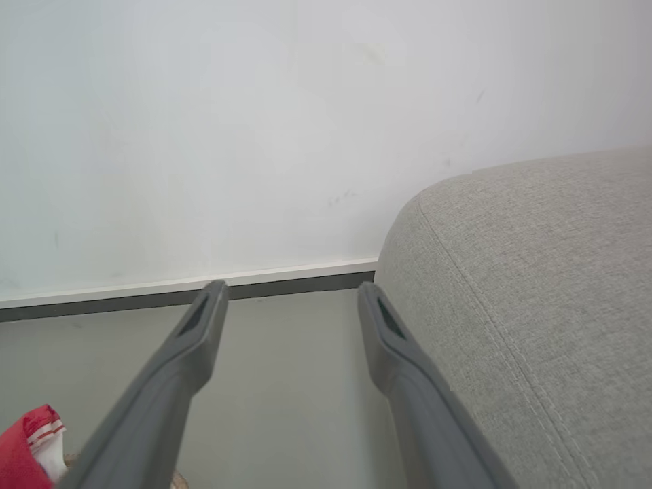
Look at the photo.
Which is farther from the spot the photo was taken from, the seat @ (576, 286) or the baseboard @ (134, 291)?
It would be the baseboard.

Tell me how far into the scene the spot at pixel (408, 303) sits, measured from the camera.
About 28.5 centimeters.

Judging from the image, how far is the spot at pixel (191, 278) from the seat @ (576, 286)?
The distance is about 65.0 centimeters.

